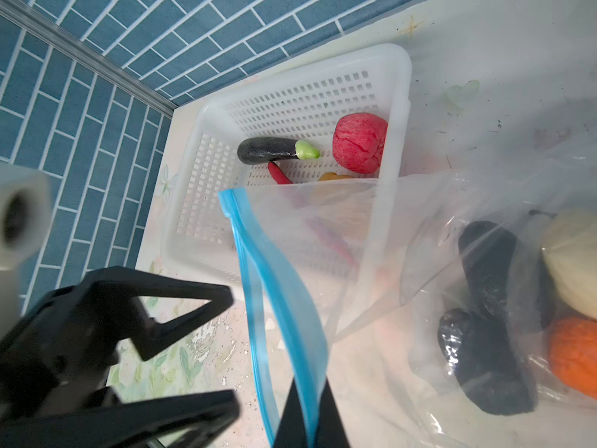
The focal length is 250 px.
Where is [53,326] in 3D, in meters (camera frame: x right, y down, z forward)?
(-0.108, 0.042, 0.113)

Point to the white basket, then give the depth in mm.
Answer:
(403, 77), 240 mm

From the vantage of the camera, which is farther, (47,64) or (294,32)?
(47,64)

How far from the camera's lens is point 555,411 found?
0.195 metres

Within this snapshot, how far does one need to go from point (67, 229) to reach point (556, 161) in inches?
34.21

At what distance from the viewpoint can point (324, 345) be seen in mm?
86

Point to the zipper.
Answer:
[248, 271]

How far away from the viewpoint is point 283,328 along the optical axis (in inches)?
3.13

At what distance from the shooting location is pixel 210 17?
489 mm

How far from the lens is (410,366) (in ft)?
0.844

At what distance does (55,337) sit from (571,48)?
455 mm

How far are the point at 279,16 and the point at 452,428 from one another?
23.60 inches

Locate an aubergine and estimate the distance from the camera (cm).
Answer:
[272, 149], 41.3 cm

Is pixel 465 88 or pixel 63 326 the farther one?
pixel 465 88

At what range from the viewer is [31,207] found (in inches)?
3.62

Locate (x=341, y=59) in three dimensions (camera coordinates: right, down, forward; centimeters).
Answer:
(4.8, -16.8, 28.3)

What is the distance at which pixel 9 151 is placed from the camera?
537mm

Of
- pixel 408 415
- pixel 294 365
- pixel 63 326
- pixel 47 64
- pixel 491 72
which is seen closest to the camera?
pixel 294 365

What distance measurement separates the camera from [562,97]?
246 millimetres

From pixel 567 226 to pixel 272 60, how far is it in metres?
0.555
